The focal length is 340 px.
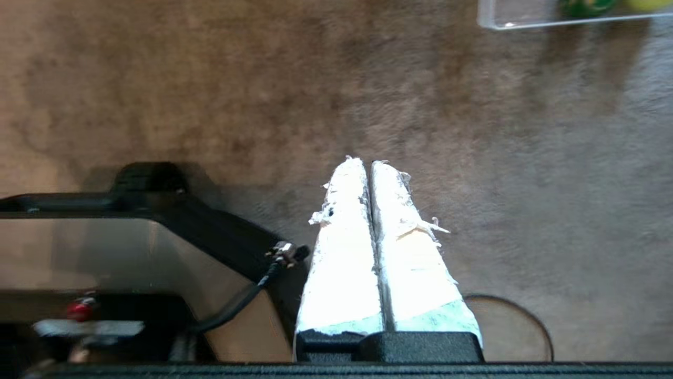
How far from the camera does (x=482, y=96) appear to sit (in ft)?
1.717

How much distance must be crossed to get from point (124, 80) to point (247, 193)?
26.9 cm

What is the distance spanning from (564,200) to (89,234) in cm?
69.0

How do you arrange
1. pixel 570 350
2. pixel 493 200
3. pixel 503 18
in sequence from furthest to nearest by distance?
pixel 570 350 → pixel 493 200 → pixel 503 18

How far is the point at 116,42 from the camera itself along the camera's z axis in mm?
529

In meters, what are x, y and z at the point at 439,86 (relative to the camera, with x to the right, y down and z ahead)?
(0.157, -0.163, 0.522)

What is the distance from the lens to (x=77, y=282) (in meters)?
0.382

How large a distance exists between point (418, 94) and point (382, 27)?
113 mm

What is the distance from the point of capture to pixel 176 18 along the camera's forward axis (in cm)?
51.2

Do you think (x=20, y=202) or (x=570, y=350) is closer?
(x=20, y=202)

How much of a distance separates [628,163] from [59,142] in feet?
3.186

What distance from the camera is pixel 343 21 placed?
19.66 inches

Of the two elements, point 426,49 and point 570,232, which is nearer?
point 426,49

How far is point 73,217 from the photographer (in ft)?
1.146

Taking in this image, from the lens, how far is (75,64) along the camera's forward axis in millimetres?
544

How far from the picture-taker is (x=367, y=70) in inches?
20.49

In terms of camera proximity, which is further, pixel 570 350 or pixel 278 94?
pixel 570 350

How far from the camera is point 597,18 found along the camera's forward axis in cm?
44.6

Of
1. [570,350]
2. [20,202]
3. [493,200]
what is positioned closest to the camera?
[20,202]

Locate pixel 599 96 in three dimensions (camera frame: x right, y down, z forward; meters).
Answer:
(0.406, -0.148, 0.518)

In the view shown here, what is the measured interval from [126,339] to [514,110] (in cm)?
62.7

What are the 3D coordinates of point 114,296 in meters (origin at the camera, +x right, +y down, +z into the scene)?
(-0.257, 0.120, 0.387)

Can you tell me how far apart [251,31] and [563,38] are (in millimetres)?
464
